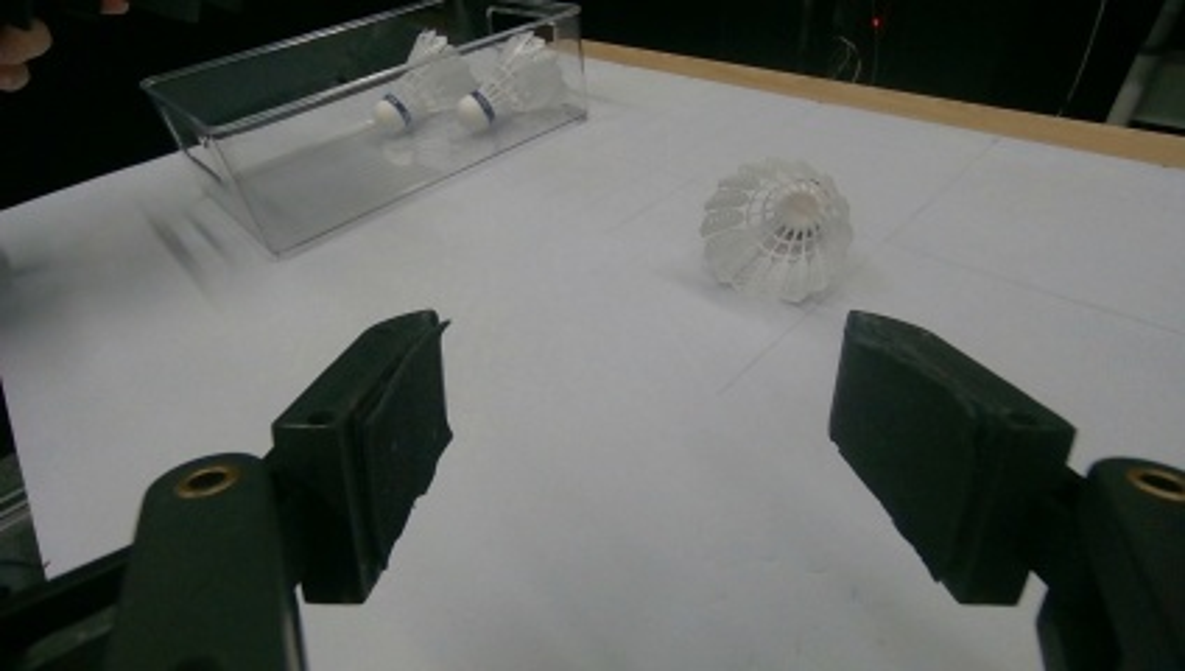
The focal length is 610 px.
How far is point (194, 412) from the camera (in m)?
0.256
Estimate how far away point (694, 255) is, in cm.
30.5
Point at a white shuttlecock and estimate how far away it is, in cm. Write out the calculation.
Pixel: (775, 230)
Edge pixels: (706, 219), (850, 239)
Size in the image = sqrt((850 - 706)^2 + (239 - 219)^2) = 145 px
Real size: about 6.1 cm
Distance from the camera = focal length * real size / size in the image = 610 * 6.1 / 145 = 25.7 cm
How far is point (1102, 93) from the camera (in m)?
1.372
